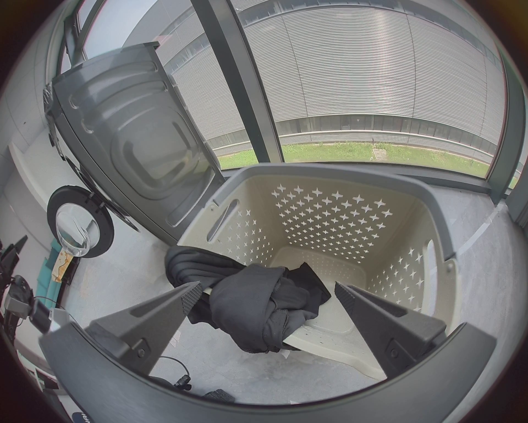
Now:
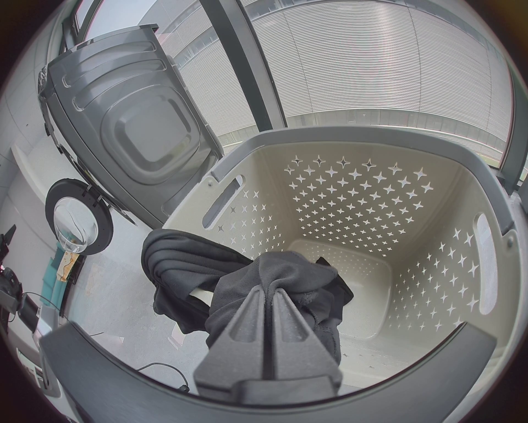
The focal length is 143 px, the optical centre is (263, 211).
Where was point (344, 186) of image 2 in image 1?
[319, 209]
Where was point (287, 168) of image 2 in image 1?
[274, 192]
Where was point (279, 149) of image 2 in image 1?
[267, 178]
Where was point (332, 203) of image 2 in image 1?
[310, 220]
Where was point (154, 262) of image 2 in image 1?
[177, 271]
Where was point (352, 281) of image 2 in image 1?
[332, 283]
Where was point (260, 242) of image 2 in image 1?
[251, 250]
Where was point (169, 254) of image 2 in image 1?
[187, 264]
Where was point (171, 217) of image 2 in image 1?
[184, 236]
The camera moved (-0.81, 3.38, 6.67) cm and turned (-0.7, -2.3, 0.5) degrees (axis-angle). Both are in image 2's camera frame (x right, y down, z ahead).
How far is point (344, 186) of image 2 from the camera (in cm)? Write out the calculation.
Same point in image 1: (319, 209)
Lens distortion: too large to triangulate
Depth by eye: about 23.1 cm
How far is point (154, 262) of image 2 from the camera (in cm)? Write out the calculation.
Same point in image 1: (177, 271)
Lens distortion: too large to triangulate
Depth by eye: about 11.2 cm
